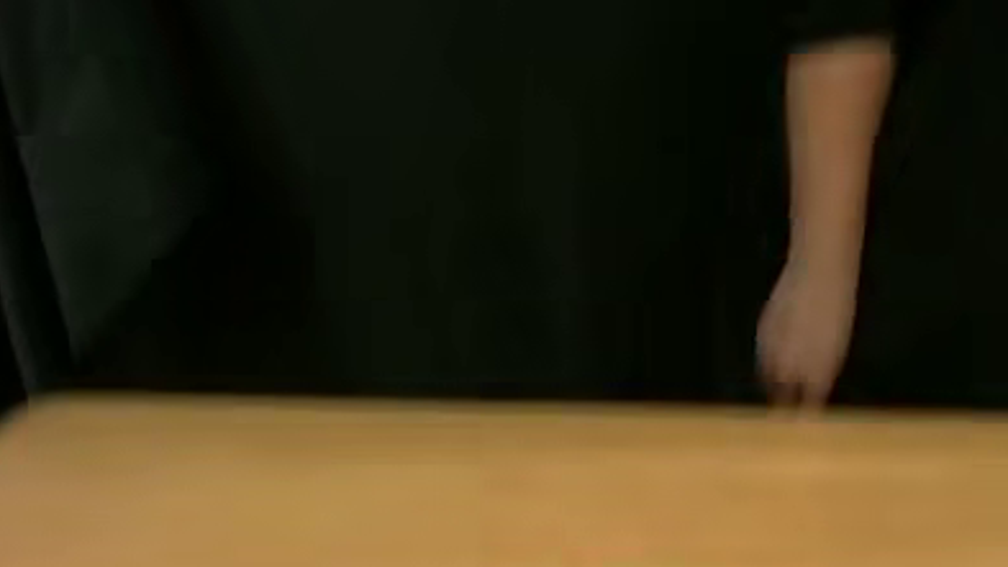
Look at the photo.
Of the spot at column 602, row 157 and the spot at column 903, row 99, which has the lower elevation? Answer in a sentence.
The spot at column 602, row 157 is lower.

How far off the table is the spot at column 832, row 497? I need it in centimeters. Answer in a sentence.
Its height is 0.0 centimeters.

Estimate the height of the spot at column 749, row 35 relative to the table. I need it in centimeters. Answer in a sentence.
Its height is 23.2 centimeters.

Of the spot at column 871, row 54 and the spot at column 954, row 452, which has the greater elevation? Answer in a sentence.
It's the spot at column 871, row 54.

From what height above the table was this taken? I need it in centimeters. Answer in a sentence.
It's 30.2 centimeters up.

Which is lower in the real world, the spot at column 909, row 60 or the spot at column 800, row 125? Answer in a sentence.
The spot at column 800, row 125 is lower.

